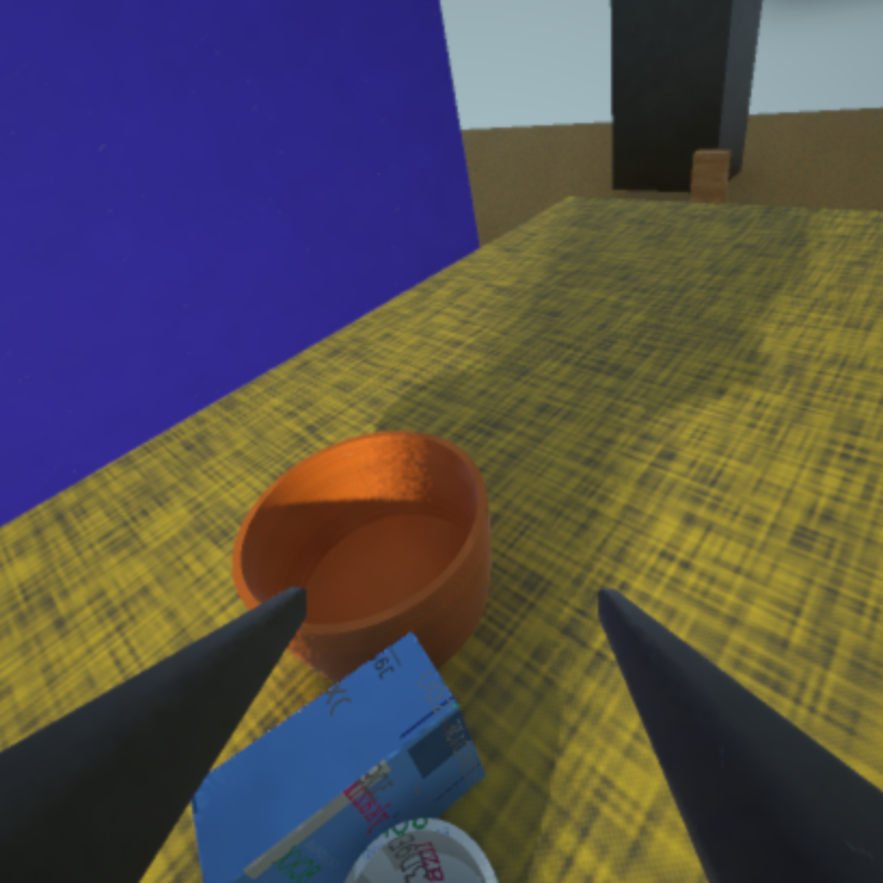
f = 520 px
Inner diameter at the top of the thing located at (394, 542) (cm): 11.4
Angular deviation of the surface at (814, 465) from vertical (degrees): 90
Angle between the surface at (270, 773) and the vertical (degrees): 90
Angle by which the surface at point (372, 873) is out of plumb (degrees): 6
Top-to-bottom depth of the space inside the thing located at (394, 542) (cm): 5.8
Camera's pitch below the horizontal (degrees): 39
